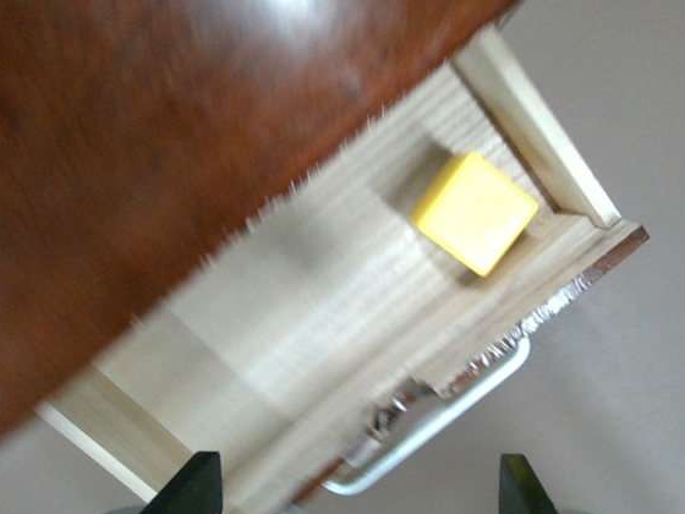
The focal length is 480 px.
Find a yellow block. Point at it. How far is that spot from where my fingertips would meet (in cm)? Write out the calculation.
Where the fingertips would meet: at (360, 478), depth: about 16.4 cm
Yellow block: at (473, 212), depth: about 25.3 cm
Ahead = object depth - fingertip depth = 25.3 - 16.4 = 8.9 cm
Right of the fingertips: about 5.5 cm
Down from the fingertips: about -10.8 cm
Total distance = sqrt(ahead^2 + right^2 + down^2) = sqrt(8.9^2 + 5.5^2 + (-10.8)^2) = 15.0 cm
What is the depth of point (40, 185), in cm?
20.4
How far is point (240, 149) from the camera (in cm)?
20.5
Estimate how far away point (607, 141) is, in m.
0.42
